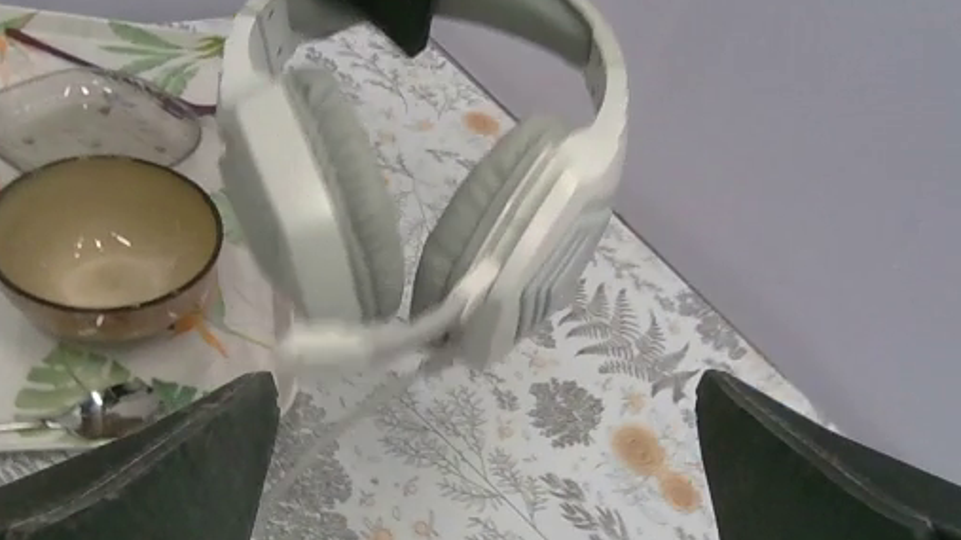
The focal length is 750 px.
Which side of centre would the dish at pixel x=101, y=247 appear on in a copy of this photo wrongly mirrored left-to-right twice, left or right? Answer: left
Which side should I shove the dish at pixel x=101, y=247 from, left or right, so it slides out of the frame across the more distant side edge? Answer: left
